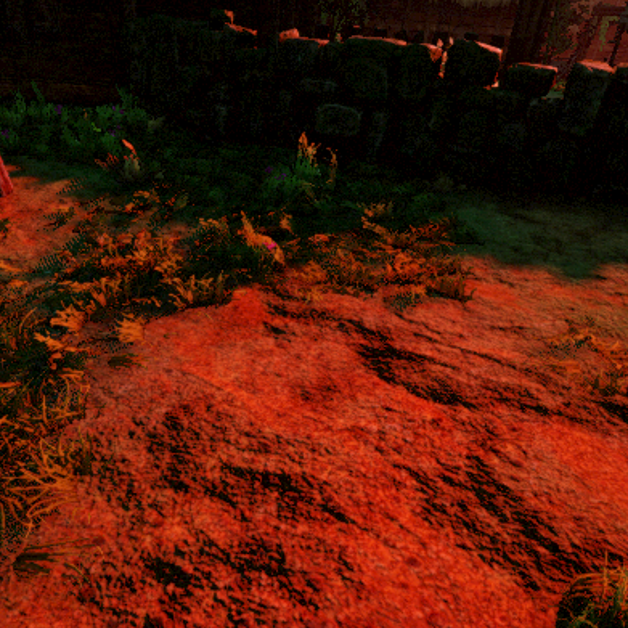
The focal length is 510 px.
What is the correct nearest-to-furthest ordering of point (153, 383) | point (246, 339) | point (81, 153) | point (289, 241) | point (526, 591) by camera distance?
point (526, 591) → point (153, 383) → point (246, 339) → point (289, 241) → point (81, 153)

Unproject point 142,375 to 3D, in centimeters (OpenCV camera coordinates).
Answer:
(-73, 26, 211)

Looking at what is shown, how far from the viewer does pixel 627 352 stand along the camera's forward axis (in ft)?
8.43

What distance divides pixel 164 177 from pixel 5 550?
12.3 feet

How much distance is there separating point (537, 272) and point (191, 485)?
102 inches

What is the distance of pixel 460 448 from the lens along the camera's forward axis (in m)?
1.86

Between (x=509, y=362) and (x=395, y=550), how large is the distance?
1.29 meters

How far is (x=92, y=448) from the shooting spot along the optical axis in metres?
1.68

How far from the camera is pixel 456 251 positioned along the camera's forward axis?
3.57 metres

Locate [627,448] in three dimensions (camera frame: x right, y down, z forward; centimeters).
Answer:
(114, 50, 195)

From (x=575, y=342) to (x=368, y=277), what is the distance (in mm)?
1132

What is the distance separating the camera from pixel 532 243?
3708 millimetres

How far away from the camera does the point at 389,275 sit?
3.21 m

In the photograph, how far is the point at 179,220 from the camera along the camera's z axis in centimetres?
386

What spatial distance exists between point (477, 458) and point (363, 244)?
2.07 metres

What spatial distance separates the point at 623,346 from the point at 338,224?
2.05 m

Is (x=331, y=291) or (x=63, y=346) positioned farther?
(x=331, y=291)

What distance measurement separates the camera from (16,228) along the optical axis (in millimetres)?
3562

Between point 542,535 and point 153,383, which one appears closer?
point 542,535

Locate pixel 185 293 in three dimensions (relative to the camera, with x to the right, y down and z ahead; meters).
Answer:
(-0.69, -0.10, 2.71)

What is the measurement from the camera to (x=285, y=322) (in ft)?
8.67

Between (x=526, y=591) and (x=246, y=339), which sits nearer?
(x=526, y=591)

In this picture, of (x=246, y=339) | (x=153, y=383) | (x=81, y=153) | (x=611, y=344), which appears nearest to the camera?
(x=153, y=383)
